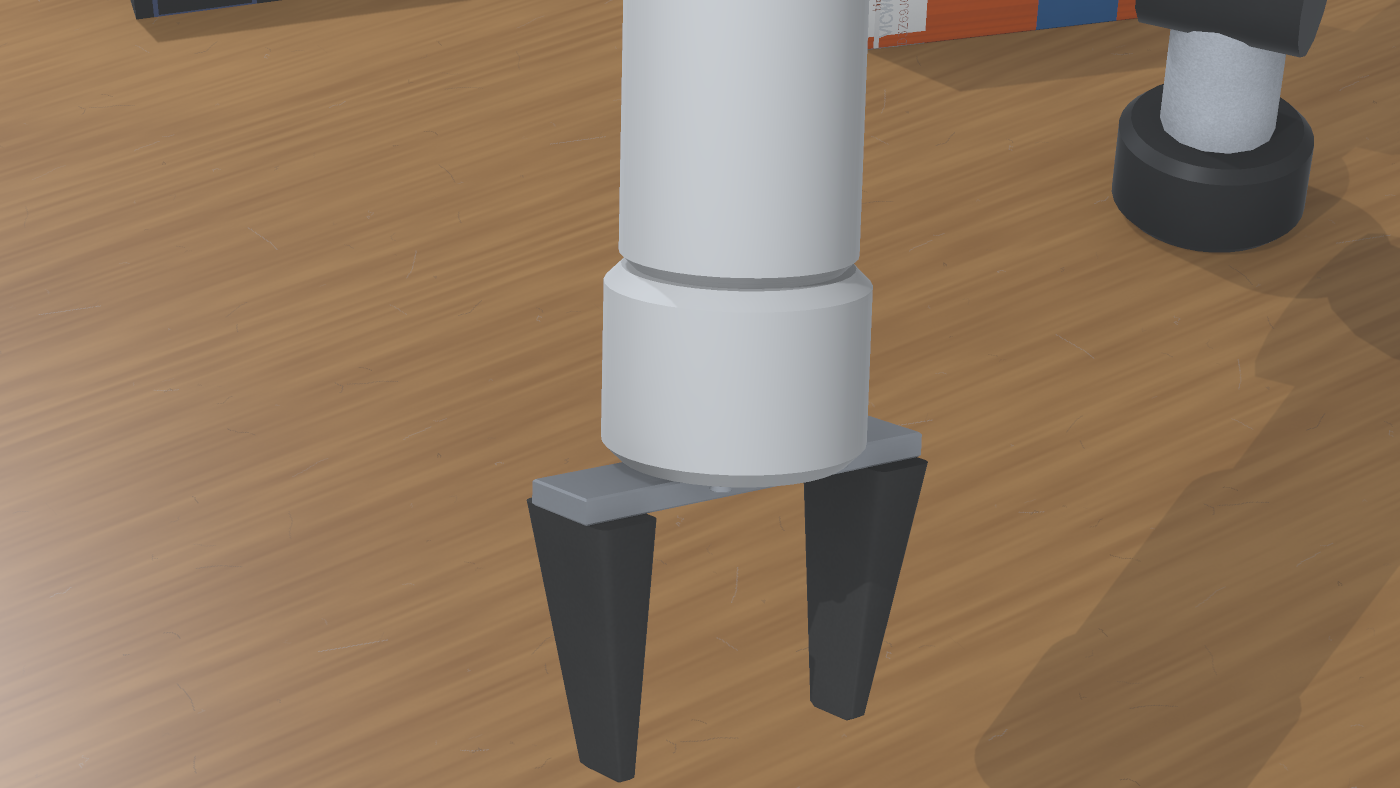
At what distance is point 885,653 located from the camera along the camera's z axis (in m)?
0.952

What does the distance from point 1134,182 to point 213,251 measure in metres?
0.325

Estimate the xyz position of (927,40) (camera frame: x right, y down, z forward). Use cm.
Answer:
(8.8, -13.7, 123.4)

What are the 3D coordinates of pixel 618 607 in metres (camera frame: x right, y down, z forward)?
(-0.018, 0.046, 0.685)

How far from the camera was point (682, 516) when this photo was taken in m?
1.002

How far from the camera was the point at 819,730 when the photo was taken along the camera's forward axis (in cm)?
92.5

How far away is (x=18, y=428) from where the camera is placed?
3.390 ft

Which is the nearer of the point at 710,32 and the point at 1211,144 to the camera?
the point at 710,32

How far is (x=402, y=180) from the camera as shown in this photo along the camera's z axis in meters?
1.153

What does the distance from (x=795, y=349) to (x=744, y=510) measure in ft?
1.079

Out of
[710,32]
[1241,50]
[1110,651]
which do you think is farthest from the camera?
[1241,50]

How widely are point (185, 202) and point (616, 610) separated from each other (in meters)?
0.498

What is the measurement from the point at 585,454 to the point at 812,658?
28.4 cm

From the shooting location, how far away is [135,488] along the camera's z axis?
1.009 metres

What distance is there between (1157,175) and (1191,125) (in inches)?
0.83

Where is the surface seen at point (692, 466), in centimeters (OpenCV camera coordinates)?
(-0.2, 1.6, 68.5)

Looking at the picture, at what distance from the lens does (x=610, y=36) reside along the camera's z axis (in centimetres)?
123.6

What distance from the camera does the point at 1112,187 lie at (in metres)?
1.145

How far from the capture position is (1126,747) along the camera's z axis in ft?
3.022

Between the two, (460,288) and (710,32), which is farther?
(460,288)

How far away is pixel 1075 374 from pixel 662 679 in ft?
0.676

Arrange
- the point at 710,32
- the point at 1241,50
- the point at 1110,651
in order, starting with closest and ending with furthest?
the point at 710,32 → the point at 1110,651 → the point at 1241,50
